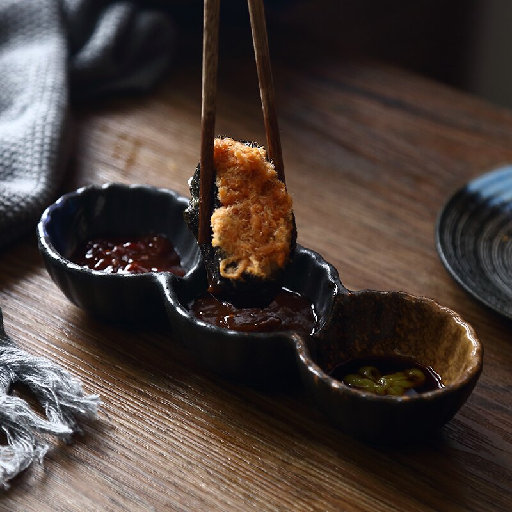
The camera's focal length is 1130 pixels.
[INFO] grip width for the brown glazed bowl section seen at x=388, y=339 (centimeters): 7.2
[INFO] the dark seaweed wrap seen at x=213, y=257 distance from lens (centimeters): 45.4
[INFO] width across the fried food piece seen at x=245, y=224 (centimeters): 4.1
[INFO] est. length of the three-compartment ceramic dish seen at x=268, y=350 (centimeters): 18.6
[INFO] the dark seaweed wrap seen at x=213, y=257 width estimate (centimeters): 4.0
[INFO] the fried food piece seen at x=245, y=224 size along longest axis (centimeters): 6.5
